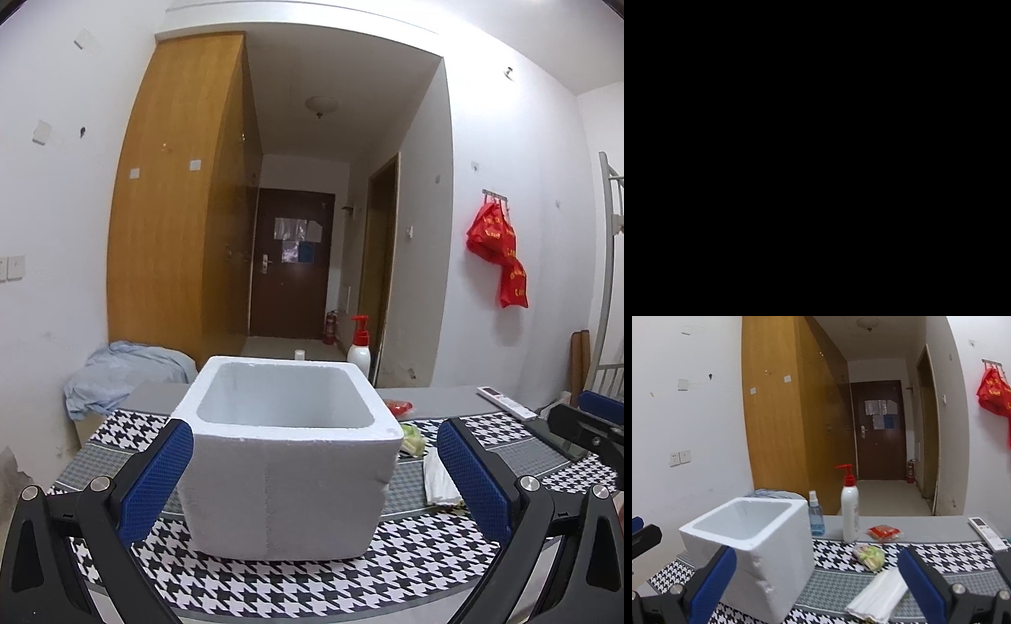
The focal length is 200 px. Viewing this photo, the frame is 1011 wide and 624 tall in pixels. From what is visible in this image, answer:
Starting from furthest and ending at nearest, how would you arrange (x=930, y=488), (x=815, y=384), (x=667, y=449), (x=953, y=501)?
(x=930, y=488), (x=815, y=384), (x=953, y=501), (x=667, y=449)

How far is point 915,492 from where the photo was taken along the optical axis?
300.9cm

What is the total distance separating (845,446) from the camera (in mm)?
3113

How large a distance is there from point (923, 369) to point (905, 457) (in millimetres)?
1957

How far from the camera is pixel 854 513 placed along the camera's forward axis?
18.34 inches

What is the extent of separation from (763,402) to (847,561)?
158.3 cm

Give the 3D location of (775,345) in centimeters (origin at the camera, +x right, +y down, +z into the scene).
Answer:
(-40.7, -115.0, 147.6)

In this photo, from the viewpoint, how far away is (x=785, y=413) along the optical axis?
158.3 centimetres

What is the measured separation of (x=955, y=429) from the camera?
131.8 cm

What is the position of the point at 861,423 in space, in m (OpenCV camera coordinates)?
(0.819, -0.973, 3.876)

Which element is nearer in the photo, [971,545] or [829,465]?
[971,545]

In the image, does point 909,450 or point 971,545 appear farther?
point 909,450

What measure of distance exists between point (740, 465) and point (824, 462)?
2.862ft

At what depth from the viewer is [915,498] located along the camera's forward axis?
2716 millimetres

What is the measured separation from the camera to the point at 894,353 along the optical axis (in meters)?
3.112

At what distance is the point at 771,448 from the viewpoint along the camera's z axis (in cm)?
169.1

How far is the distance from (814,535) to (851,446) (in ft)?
10.374

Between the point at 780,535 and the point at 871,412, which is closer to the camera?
the point at 780,535

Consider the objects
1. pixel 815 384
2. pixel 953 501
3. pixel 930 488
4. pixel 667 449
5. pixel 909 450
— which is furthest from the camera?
pixel 909 450

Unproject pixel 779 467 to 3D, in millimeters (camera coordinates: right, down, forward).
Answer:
(-377, -27, 1705)

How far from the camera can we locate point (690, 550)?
256 millimetres

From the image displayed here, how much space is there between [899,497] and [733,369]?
2805 mm

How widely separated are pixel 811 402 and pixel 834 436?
778 millimetres
